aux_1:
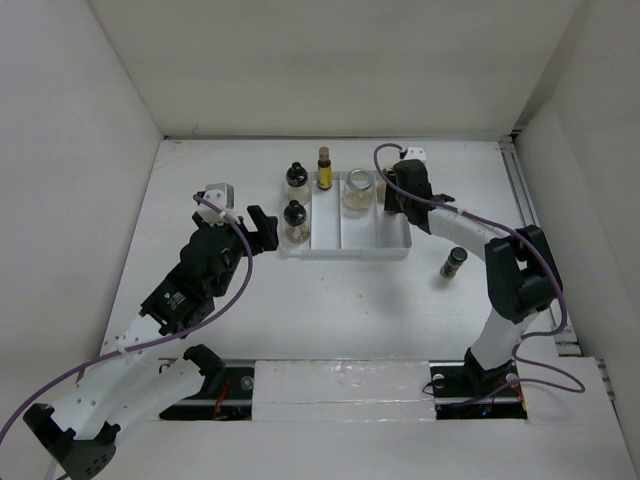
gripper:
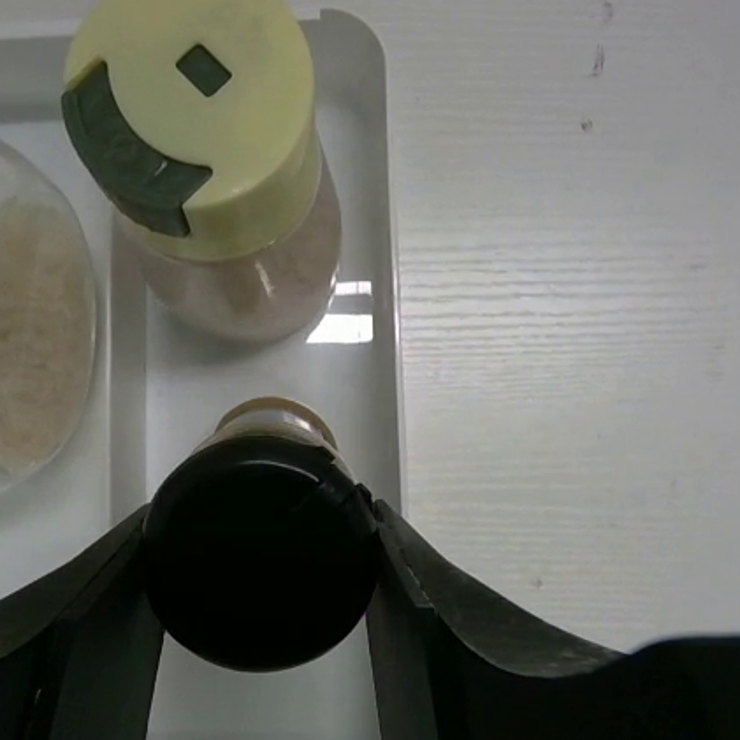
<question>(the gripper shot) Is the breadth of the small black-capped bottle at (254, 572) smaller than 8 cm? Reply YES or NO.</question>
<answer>YES</answer>
